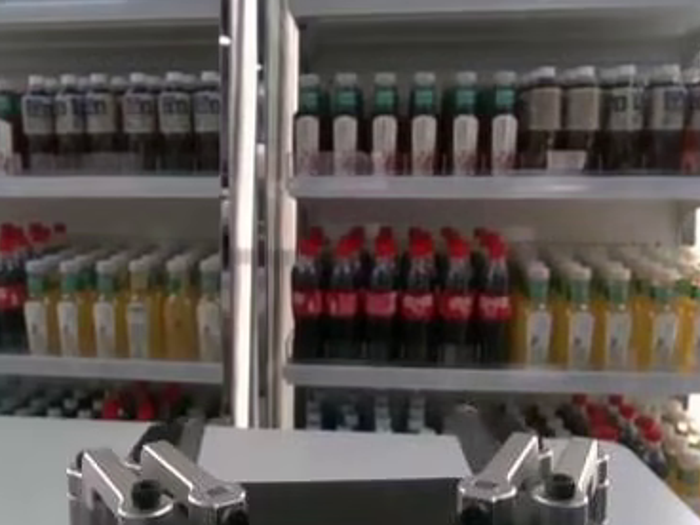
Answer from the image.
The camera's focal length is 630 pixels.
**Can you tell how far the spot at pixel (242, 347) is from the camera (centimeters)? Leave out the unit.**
109.0

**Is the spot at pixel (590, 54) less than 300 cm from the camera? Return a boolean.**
true

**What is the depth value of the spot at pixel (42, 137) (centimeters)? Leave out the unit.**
124.7

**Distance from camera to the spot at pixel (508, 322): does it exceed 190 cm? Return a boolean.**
false

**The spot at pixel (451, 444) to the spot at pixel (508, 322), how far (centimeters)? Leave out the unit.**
56.6

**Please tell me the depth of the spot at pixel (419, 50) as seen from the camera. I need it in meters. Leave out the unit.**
1.431

